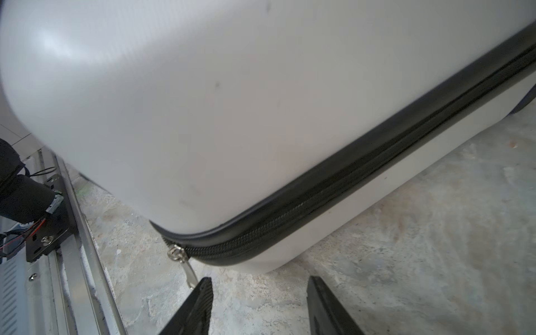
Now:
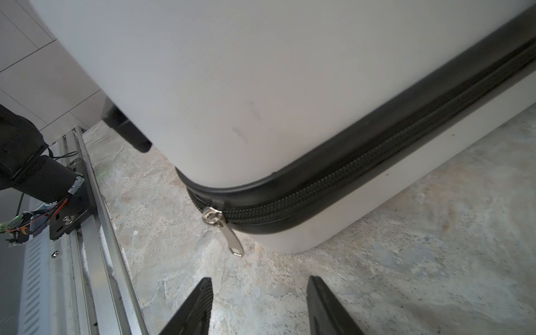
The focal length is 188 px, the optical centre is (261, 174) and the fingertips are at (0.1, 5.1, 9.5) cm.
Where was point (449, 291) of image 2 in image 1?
[396, 294]
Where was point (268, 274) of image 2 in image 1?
[247, 287]
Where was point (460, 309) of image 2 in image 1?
[405, 310]
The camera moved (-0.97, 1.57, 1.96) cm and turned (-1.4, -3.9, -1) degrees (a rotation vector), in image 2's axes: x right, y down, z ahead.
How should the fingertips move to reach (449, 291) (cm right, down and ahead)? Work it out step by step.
Match in image 1: (396, 294)
Lens distortion: small
With the camera's turn undone = (396, 294) rotated by (1.4, 3.9, 1) degrees = (412, 296)
Disparity in x = 412 - 449 = -37 px
Pixels from centre = 412 - 261 = 151 px
Depth = (focal length · move right - pixels from centre · move ahead) / disparity = (188 · (-0.97) - 151 · 1.96) / (-37) = (-182.36 - 295.96) / (-37) = -478.32 / (-37) = 12.9 cm
Right of the camera ≈ 13.0 cm
Down from the camera ≈ 7.5 cm
From the fingertips = (right, down, depth) - fingertips = (13.0, 7.5, 12.9) - (0.1, 5.1, 9.5) = (12.9, 2.4, 3.4) cm
Would closing now pinch that exact spot? no
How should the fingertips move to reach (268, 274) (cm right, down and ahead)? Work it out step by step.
Match in image 1: (247, 287)
Lens distortion: small
With the camera's turn undone = (247, 287) rotated by (1.4, 3.9, 1) degrees = (258, 280)
Disparity in x = 258 - 268 = -10 px
Pixels from centre = 258 - 261 = -3 px
Depth = (focal length · move right - pixels from centre · move ahead) / disparity = (188 · (-0.97) - (-3) · 1.96) / (-10) = (-182.36 - (-5.88)) / (-10) = -176.48 / (-10) = 17.6 cm
Right of the camera ≈ 0.7 cm
Down from the camera ≈ 8.7 cm
From the fingertips = (right, down, depth) - fingertips = (0.7, 8.7, 17.6) - (0.1, 5.1, 9.5) = (0.6, 3.6, 8.1) cm
Would closing now pinch that exact spot? no
